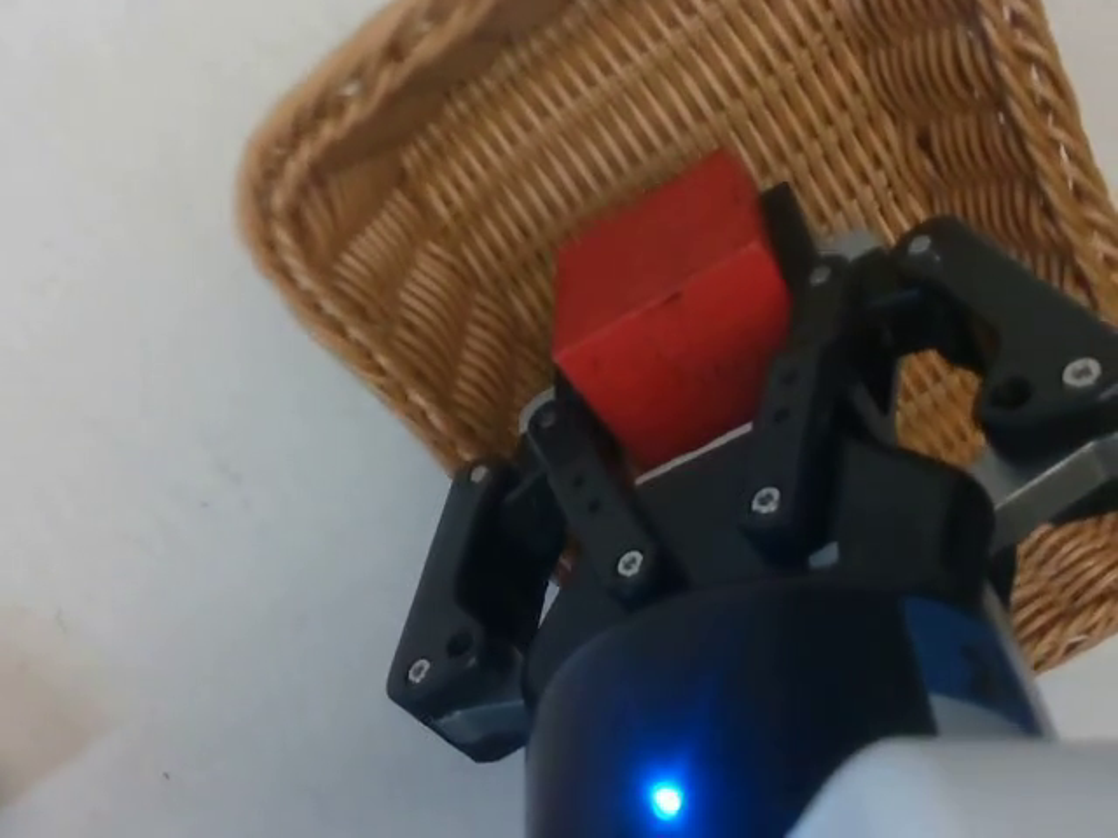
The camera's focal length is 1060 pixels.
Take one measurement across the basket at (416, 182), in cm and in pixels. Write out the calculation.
Real span ≈ 20.8 cm
Edge pixels: (262, 270), (1070, 88)
Span in the image = √((1070 − 262)² + (270 − 88)²) = 828 px
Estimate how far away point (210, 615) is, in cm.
41.5
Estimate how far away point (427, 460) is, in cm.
38.4
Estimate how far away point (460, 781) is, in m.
0.476
